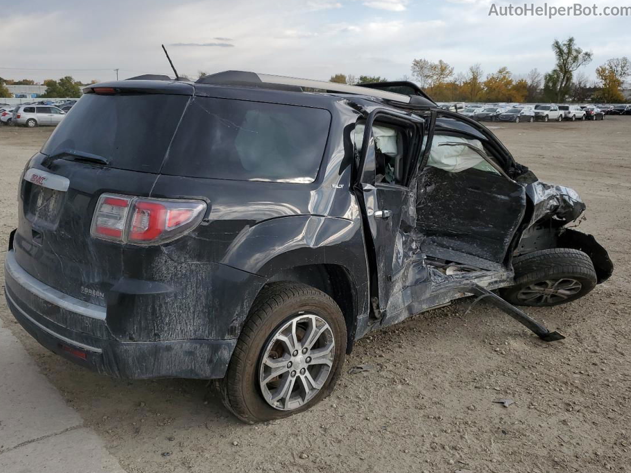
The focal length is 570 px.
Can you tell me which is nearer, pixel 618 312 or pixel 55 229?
pixel 55 229

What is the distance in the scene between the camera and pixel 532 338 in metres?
4.48

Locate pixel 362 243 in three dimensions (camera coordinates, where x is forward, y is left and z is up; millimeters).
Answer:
(3277, -271, -37)

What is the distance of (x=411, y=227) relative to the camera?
416cm

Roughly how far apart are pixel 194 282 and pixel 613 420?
2.54 m

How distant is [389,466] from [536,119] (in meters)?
52.0

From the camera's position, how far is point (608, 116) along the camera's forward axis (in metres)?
64.2

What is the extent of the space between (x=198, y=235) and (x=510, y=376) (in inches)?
94.3

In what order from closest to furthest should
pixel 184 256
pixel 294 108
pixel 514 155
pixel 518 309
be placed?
1. pixel 184 256
2. pixel 294 108
3. pixel 518 309
4. pixel 514 155

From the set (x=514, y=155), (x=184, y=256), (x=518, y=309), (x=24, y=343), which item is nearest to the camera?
(x=184, y=256)

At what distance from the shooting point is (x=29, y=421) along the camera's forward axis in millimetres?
3038

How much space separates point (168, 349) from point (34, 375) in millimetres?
1382

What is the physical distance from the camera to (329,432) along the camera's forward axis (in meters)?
3.08

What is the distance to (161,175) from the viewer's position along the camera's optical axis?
2.63 meters

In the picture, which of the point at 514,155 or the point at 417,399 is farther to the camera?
the point at 514,155

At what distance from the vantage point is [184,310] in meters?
2.65

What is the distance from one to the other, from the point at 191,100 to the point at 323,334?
57.1 inches

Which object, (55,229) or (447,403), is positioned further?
(447,403)

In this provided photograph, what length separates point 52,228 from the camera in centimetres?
289

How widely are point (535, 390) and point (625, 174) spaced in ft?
44.4

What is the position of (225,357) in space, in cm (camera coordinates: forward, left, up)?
(279, 44, -60)

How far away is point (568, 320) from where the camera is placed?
489 centimetres

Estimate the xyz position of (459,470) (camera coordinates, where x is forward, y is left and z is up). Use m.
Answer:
(2.80, -0.71, -1.16)
